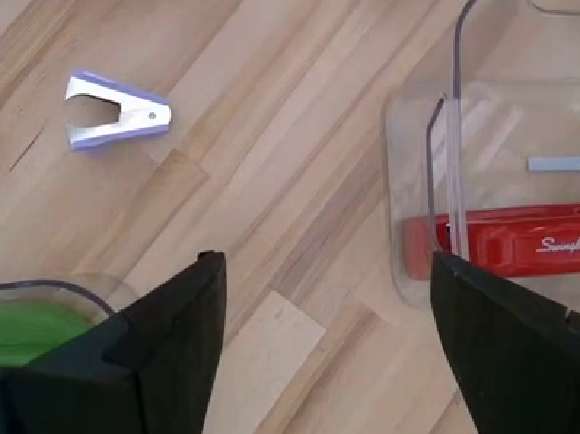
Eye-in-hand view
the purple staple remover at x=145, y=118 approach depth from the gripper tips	0.162 meters
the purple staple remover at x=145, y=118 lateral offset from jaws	left 0.090 meters
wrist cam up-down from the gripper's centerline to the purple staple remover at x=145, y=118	up 0.006 meters
